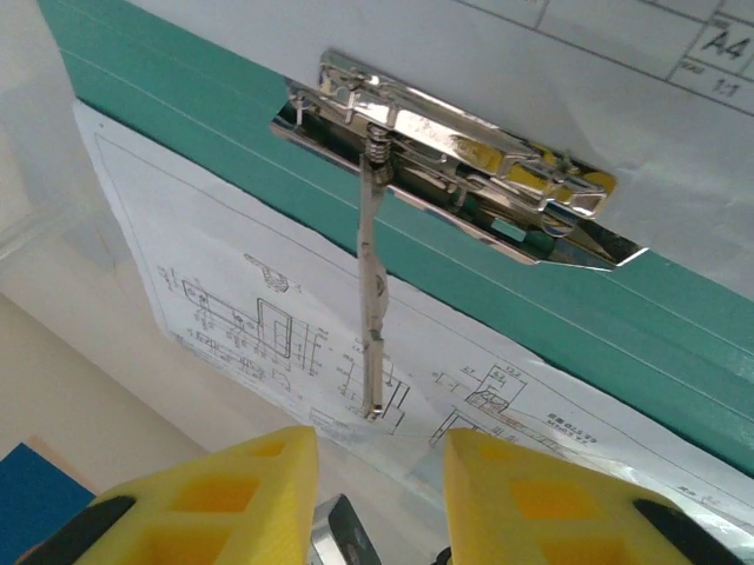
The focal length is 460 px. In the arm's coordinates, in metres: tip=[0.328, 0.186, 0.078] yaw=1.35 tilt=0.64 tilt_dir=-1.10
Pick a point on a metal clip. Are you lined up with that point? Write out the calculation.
Metal clip: at (460, 141)
Going straight down, the gripper lands at: (491, 258)
Offset right in the image ≈ -0.014 m
Offset up in the image ≈ 0.033 m
Image right, in the arm's axes = (cos(yaw), sin(yaw)) = (cos(1.35), sin(1.35)) = (0.219, 0.976)
Image up, in the arm's axes = (-sin(yaw), cos(yaw)) = (-0.976, 0.219)
Move = offset right × image right + offset up × image up = -0.014 × (0.219, 0.976) + 0.033 × (-0.976, 0.219) = (-0.035, -0.006) m
Goal = tip + move = (0.328, 0.186) + (-0.035, -0.006) = (0.293, 0.180) m
Length of the move = √((-0.035)² + (-0.006)²) = 0.036 m
Lined up (within 0.02 m)? 0.036 ≥ 0.02, so no
